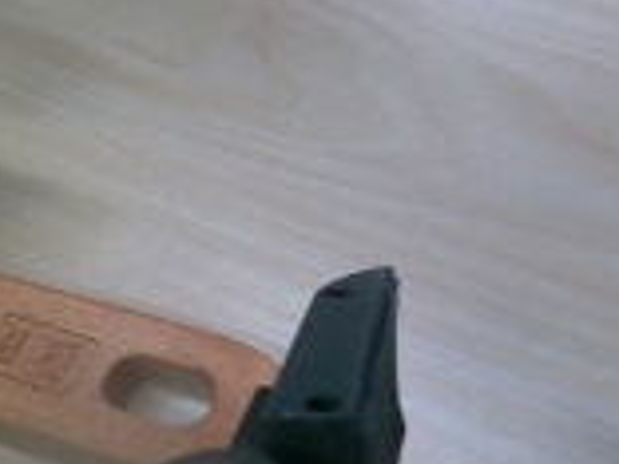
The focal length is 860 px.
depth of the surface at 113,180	18 centimetres
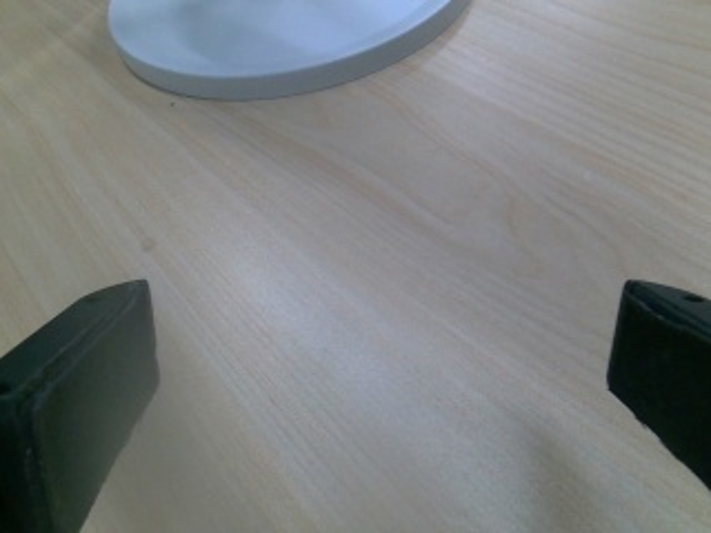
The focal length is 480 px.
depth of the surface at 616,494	12 centimetres
